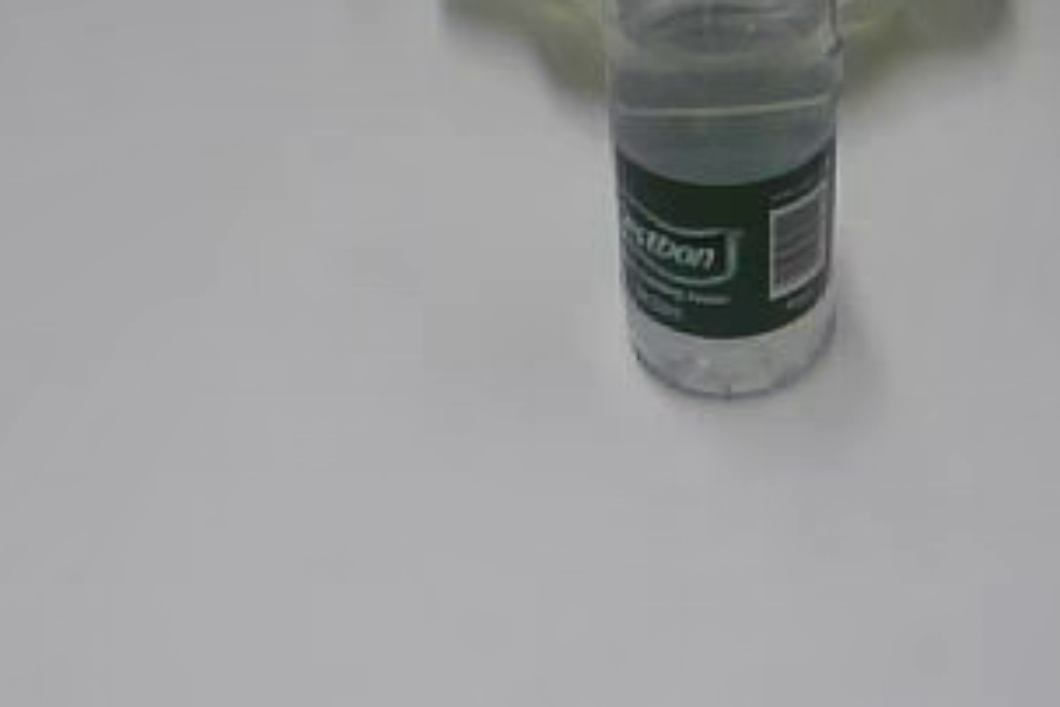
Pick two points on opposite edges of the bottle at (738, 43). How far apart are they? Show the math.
Real span ≈ 5.6 cm
Edge pixels: (606, 43), (841, 43)
Apparent span = 841 - 606 = 235 px
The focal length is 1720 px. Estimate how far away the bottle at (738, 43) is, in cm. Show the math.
Distance = focal length · real span / apparent span = 1720 · 5.6 / 235 = 41.0 cm
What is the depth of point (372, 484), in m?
0.465
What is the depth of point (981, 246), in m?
0.517
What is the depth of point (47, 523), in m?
0.461
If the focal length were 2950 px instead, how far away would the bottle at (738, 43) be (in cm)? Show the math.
Distance = focal length · real span / apparent span = 2950 · 5.6 / 235 = 70.3 cm
